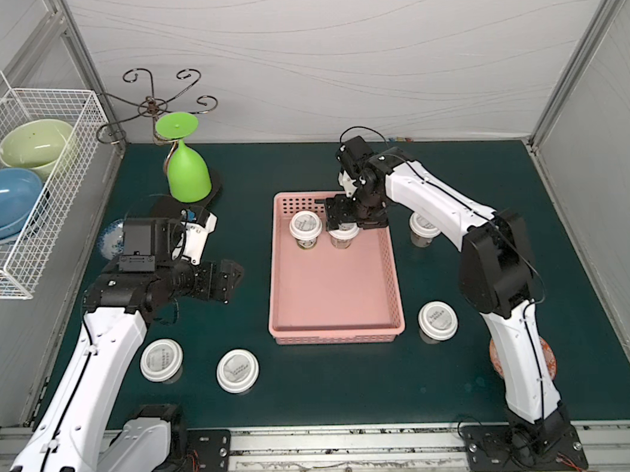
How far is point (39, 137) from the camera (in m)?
0.742
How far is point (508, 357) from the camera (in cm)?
63.0
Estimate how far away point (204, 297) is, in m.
0.701
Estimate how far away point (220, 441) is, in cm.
75.5
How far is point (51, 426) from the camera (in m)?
0.420
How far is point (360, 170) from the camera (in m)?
0.756
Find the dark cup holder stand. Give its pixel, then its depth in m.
(151, 106), 0.851 m
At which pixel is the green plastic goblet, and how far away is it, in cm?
(188, 177), 85.4 cm
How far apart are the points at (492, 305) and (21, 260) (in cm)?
63.2
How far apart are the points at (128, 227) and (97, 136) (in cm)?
25.6
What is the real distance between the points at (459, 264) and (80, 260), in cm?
89.1
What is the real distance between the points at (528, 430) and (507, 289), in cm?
24.1
